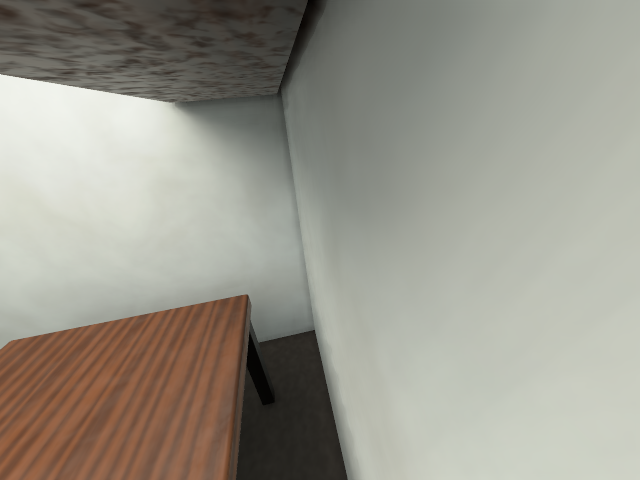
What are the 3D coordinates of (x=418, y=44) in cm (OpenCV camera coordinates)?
(4.5, -9.0, 10.3)

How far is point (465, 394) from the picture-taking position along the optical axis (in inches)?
4.45

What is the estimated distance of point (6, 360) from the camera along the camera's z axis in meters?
0.823

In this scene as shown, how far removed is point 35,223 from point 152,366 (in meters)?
0.920

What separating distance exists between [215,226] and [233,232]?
0.309 feet

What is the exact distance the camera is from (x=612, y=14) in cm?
4.7

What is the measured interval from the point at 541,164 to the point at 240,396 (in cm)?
85.2

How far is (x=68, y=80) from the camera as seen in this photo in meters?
0.404

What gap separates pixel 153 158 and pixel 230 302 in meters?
0.721

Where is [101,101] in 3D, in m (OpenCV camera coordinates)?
(-0.846, -0.537, 0.868)

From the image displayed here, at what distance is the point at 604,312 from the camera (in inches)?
2.19

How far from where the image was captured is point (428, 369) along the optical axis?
0.145 m

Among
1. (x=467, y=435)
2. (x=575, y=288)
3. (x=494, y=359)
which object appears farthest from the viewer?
(x=467, y=435)

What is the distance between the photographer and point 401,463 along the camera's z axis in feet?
0.755

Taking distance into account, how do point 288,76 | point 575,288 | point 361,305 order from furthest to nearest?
point 288,76 > point 361,305 > point 575,288

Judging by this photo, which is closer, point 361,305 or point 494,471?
point 494,471

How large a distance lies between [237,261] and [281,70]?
3.394ft

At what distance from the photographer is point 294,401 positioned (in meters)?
1.294

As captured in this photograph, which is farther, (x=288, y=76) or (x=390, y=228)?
(x=288, y=76)

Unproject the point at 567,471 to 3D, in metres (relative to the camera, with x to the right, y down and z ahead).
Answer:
(0.078, 0.073, 0.071)

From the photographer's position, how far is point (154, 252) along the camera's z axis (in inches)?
46.71

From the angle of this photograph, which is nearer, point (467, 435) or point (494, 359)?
point (494, 359)

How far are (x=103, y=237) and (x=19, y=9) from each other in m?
1.254
